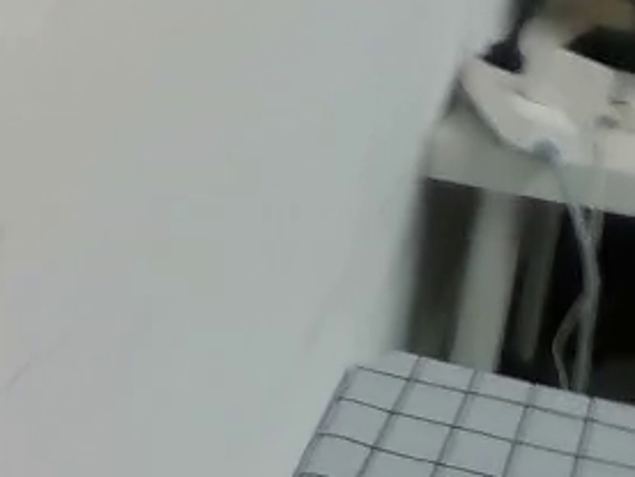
dist the surface at 475,323 to the surface at 173,120	64.5 centimeters
viewer distance to the surface at 431,240	103.0 centimeters
less depth (the surface at 477,44 vs the surface at 268,79)	the surface at 268,79
the surface at 528,79 observed depth	99.4 centimeters
